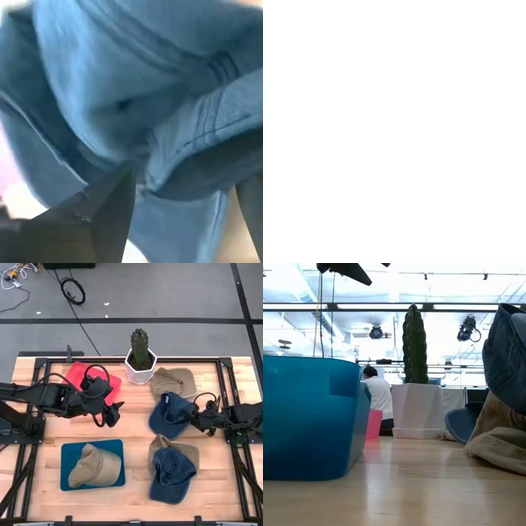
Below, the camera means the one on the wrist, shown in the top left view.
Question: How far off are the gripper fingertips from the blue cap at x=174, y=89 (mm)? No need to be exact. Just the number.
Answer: 36

